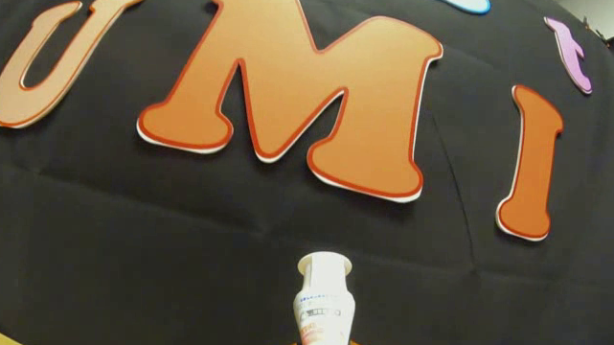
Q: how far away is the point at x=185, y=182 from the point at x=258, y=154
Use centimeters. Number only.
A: 10.1
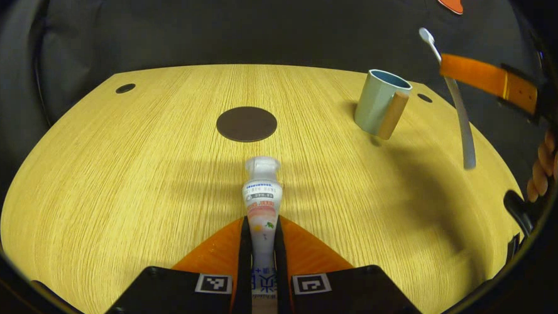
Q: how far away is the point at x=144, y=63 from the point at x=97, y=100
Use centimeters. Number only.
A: 23.0
